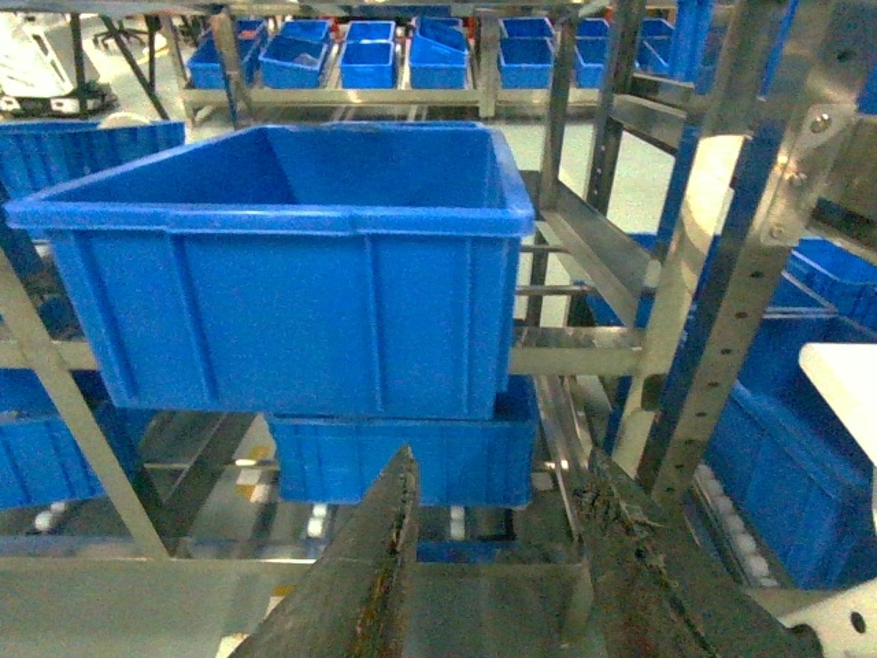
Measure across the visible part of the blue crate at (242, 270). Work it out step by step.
Real size: about 31.8 cm
Opposite edges: (59, 270), (515, 270)
Apparent size = 515 - 59 = 456 px
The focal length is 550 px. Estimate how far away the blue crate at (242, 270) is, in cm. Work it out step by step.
Distance from the camera = focal length * real size / apparent size = 550 * 31.8 / 456 = 38.4 cm
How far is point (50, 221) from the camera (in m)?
0.355
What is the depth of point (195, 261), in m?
0.371
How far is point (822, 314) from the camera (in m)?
0.997
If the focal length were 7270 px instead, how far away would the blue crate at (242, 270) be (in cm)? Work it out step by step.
Distance from the camera = focal length * real size / apparent size = 7270 * 31.8 / 456 = 507.0 cm
